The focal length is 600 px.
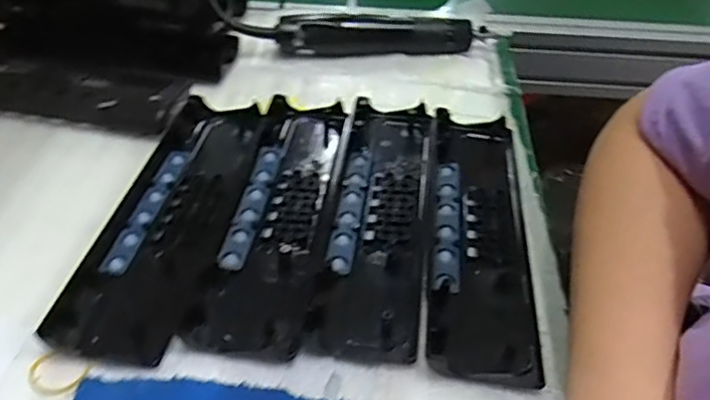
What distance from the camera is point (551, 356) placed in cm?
35.6

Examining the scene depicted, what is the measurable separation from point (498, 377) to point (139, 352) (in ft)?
0.65

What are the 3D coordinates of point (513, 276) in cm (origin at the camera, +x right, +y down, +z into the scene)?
(10.2, 4.9, 38.7)

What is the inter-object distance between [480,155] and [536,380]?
216mm

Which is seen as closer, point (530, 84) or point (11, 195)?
point (11, 195)

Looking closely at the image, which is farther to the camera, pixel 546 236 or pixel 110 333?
pixel 546 236

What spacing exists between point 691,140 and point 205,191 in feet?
1.02

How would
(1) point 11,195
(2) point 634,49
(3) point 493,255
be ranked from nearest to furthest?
(3) point 493,255 → (1) point 11,195 → (2) point 634,49

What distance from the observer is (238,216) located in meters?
0.42

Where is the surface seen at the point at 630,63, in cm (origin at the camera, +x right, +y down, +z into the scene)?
(31.1, -15.4, 68.1)

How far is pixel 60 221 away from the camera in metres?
0.42

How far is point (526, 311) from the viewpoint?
0.37 meters

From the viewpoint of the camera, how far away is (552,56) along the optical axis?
2.266 ft

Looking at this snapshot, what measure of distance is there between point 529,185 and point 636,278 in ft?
0.52

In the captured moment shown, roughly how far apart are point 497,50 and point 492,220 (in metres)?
0.27

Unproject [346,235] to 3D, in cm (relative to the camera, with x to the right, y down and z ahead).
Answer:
(-0.6, 2.5, 41.4)

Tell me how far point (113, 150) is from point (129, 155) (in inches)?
0.66

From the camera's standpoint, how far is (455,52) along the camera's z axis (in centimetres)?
60.9

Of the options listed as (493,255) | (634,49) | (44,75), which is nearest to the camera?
(493,255)

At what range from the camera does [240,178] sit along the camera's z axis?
461 millimetres

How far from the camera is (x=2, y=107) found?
0.51 m

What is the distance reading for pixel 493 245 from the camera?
408 mm

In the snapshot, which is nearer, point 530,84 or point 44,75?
point 44,75
